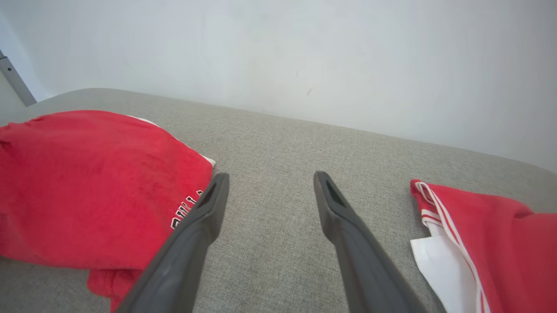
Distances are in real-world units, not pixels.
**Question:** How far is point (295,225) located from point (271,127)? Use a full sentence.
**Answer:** The estimated distance from point (271,127) to point (295,225) is 0.186 m.

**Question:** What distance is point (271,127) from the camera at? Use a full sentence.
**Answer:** Along the camera's viewing axis, point (271,127) is 0.333 m out.

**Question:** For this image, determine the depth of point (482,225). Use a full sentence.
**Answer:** Point (482,225) is at a depth of 0.166 m.

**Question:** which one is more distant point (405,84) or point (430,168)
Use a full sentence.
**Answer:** Checking point (405,84) against point (430,168), the farther from the camera turns out to be point (405,84).

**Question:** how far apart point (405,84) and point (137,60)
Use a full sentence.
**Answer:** Point (137,60) lies at a distance from point (405,84) of about 0.683 m.

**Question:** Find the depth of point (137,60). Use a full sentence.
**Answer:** From where the picture was taken, point (137,60) is about 0.593 m away.

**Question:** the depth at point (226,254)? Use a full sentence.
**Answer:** The depth of point (226,254) is 0.173 m.

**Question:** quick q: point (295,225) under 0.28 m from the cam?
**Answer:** Yep.

